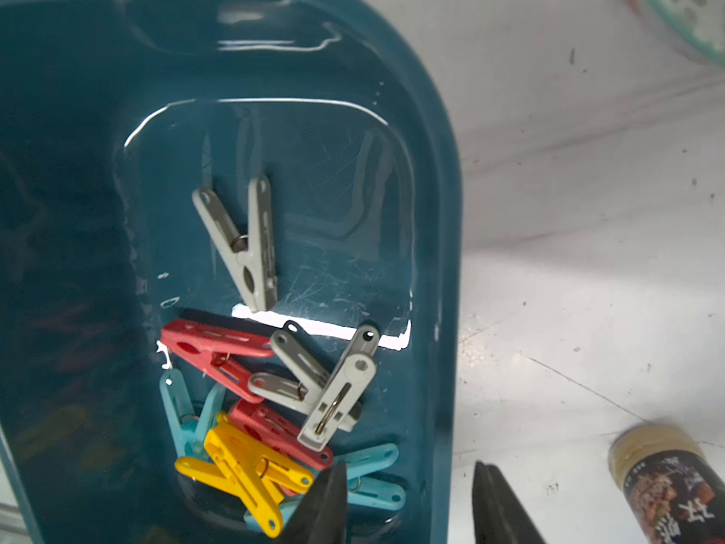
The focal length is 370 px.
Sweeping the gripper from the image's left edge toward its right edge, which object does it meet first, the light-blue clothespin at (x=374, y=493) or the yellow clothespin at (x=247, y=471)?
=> the yellow clothespin
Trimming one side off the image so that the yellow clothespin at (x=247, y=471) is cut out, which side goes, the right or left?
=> left
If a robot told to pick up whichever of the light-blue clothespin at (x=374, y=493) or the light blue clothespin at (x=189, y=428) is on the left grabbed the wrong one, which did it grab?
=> the light-blue clothespin
